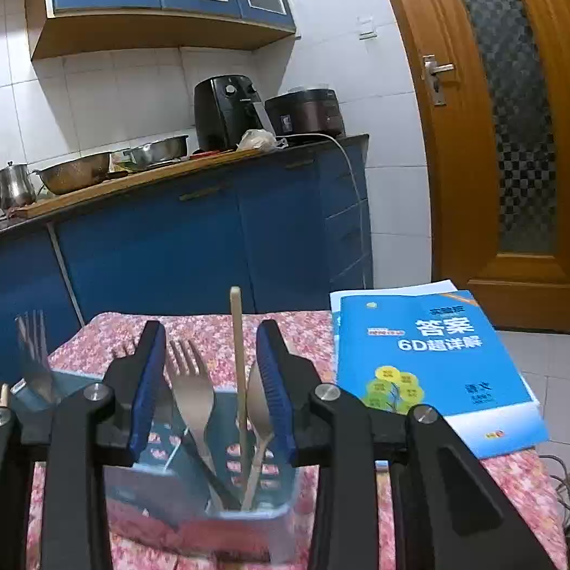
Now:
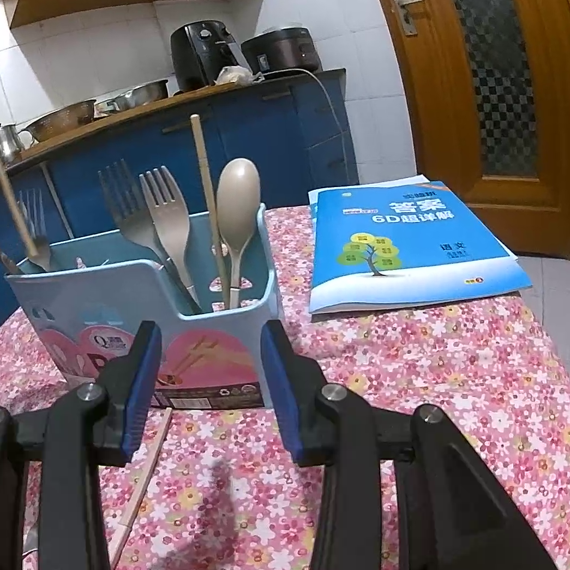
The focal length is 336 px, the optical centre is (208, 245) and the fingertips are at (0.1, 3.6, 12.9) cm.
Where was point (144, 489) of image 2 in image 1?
out of view
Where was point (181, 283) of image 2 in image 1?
[198, 456]
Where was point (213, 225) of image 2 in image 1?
[240, 403]
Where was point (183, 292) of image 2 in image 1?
[199, 464]
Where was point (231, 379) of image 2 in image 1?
[242, 548]
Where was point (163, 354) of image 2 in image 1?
[176, 529]
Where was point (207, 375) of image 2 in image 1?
[218, 544]
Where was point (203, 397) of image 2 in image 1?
[211, 553]
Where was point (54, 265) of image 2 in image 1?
[56, 395]
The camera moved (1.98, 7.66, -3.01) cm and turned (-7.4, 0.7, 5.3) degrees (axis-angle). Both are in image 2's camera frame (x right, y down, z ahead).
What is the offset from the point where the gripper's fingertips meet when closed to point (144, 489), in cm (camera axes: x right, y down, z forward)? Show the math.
Match in image 1: out of view, so can't triangulate
Depth by eye ≈ 14.9 cm
Right of the camera ≈ -3.6 cm
Down from the camera ≈ 13.6 cm
Offset = (right, down, depth) - fingertips = (-3.6, 13.6, 14.9) - (0.1, 3.6, 12.9) = (-3.7, 10.0, 2.0) cm
Is that point where the fingertips would close? no
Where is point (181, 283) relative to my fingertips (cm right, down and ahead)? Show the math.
Match in image 1: (198, 456)
Lens distortion: too large to triangulate
Depth by eye ≈ 21.8 cm
Right of the camera = (x - centre x) × depth / focal length = (181 - 208) × 21.8 / 336 = -1.8 cm
Down from the camera = (y - centre y) × depth / focal length = (283 - 245) × 21.8 / 336 = 2.5 cm
Offset = (right, down, depth) - fingertips = (-1.8, 2.5, 21.8) - (0.1, 3.6, 12.9) = (-1.9, -1.1, 8.9) cm
Is that point where the fingertips would close? no
